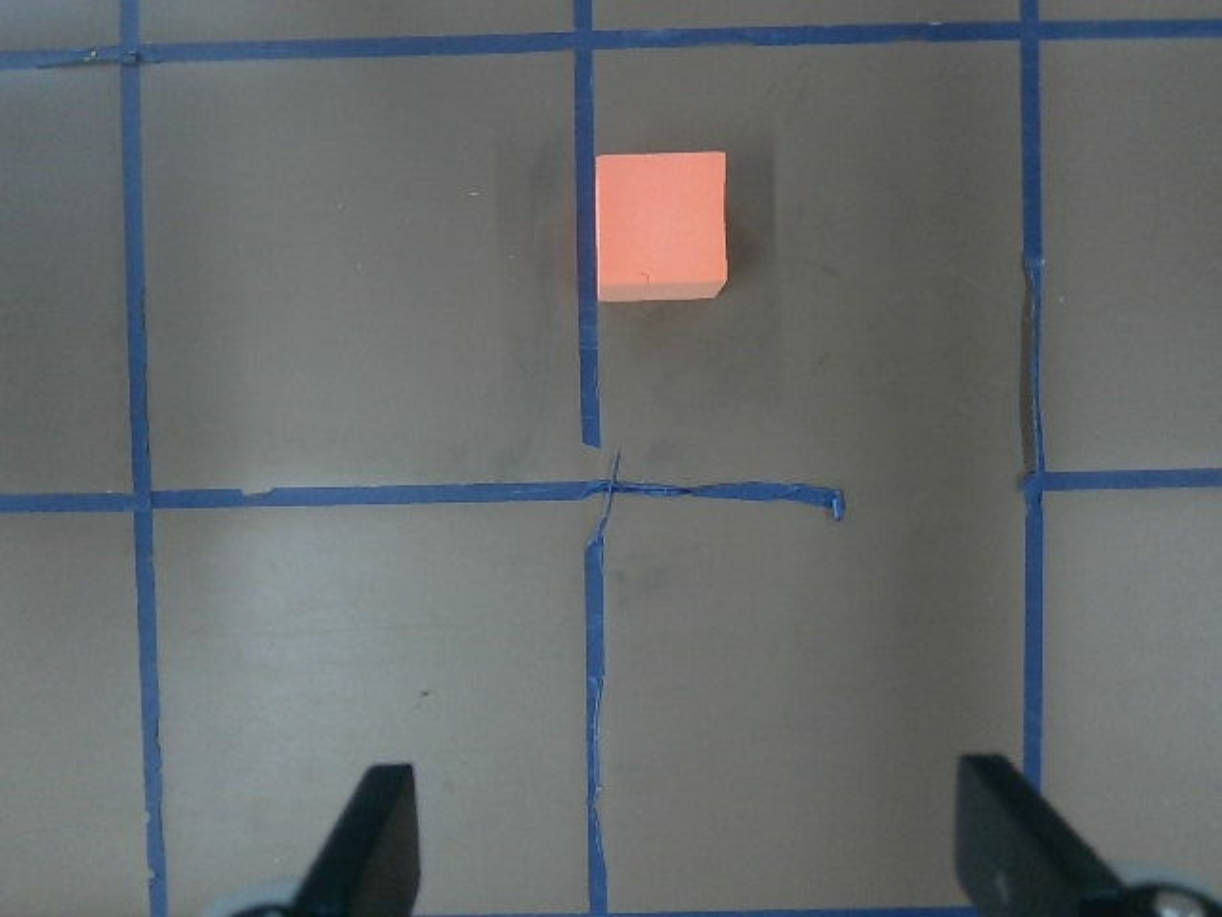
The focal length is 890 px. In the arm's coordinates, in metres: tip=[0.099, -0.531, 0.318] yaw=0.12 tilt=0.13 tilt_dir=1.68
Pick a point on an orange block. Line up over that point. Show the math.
Orange block: pixel (663, 224)
Going straight down, the gripper lands at: (642, 583)
Offset right in the picture ≈ 0.012 m
Offset up in the picture ≈ 0.176 m
Picture right, in the arm's axes = (cos(yaw), sin(yaw)) = (cos(0.12), sin(0.12)) = (0.993, 0.120)
Picture up, in the arm's axes = (-sin(yaw), cos(yaw)) = (-0.120, 0.993)
Move = offset right * picture right + offset up * picture up = 0.012 * (0.993, 0.120) + 0.176 * (-0.120, 0.993) = (-0.009, 0.176) m
New position = tip + move = (0.099, -0.531) + (-0.009, 0.176) = (0.090, -0.355) m
Length of the move = sqrt((-0.009)^2 + 0.176^2) = 0.176 m
Lined up before the move (within 0.02 m)? 0.176 >= 0.02, so no
